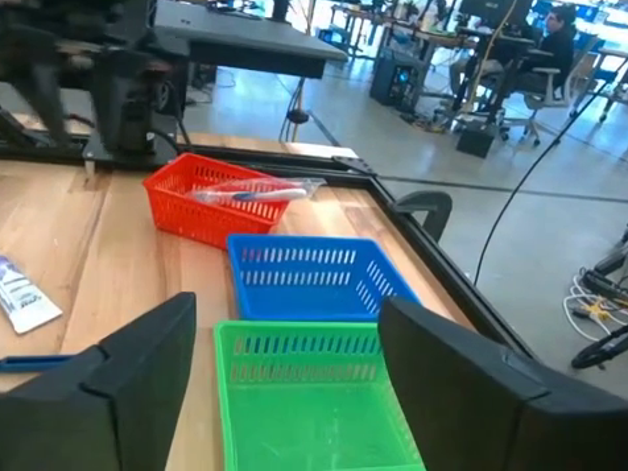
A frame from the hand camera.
Query: To tow the white tube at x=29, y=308 toward the nearer side edge of the picture, do you pull it left?
Result: yes
Query: Which image direction, right or left, takes a centred tool toward the white tube?
Result: left
